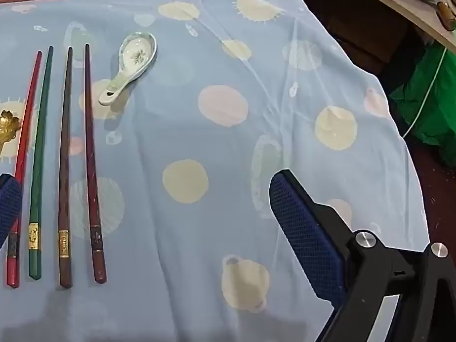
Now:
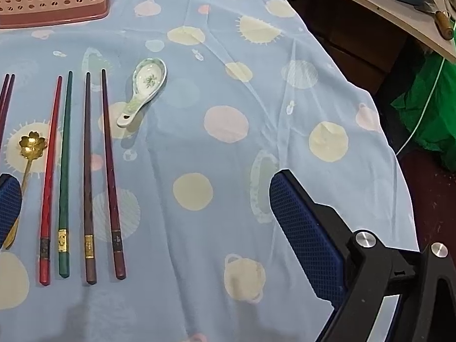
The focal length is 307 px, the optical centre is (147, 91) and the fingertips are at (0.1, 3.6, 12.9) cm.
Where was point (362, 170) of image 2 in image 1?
[373, 160]
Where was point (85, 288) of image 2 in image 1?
[59, 293]
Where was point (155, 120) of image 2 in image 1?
[142, 99]
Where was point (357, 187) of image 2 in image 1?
[368, 178]
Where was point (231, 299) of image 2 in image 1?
[230, 308]
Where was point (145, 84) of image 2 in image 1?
[132, 60]
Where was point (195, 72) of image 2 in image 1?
[188, 48]
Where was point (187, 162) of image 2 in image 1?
[179, 147]
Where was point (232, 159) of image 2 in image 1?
[231, 145]
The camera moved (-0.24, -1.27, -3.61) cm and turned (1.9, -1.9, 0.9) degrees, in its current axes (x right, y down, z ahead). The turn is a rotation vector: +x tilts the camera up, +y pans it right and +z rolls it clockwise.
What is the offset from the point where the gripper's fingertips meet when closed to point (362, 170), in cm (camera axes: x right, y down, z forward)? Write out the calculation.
In image 1: (373, 160)
Lens distortion: too large to triangulate
Depth by eye ≈ 24.5 cm
Right of the camera ≈ 21.6 cm
Down from the camera ≈ 7.9 cm
Offset = (right, down, depth) − fingertips = (21.6, 7.9, 24.5) − (0.1, 3.6, 12.9) = (21.5, 4.3, 11.6) cm
Would closing now pinch that exact spot? no
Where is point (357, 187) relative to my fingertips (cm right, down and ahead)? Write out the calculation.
In image 1: (368, 178)
Lens distortion: too large to triangulate
Depth by eye ≈ 23.5 cm
Right of the camera ≈ 20.3 cm
Down from the camera ≈ 9.3 cm
Offset = (right, down, depth) − fingertips = (20.3, 9.3, 23.5) − (0.1, 3.6, 12.9) = (20.2, 5.7, 10.6) cm
Would closing now pinch that exact spot? no
